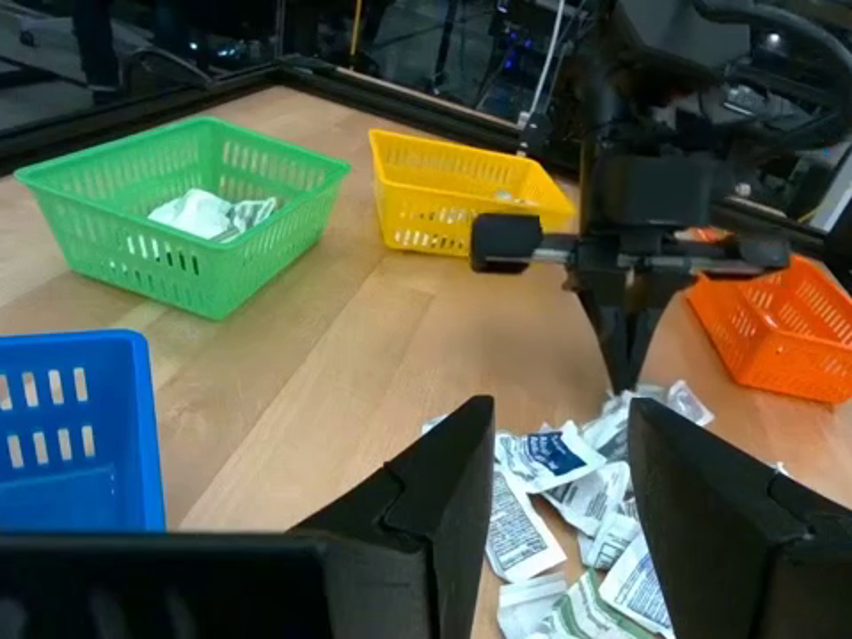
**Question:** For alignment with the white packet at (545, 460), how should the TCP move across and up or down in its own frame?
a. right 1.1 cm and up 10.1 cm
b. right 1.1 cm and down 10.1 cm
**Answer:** b

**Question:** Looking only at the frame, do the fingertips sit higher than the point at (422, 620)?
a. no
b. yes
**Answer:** b

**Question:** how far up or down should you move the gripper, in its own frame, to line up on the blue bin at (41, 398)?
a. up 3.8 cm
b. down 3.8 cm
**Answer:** b

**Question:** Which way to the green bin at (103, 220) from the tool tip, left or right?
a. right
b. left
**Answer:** b

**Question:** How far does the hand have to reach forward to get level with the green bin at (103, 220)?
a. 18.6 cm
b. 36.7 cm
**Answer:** a

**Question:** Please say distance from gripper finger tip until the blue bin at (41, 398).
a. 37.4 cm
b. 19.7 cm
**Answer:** b

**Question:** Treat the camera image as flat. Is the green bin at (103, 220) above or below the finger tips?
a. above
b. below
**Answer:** a

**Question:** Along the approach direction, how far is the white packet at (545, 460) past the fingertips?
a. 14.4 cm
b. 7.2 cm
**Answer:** a

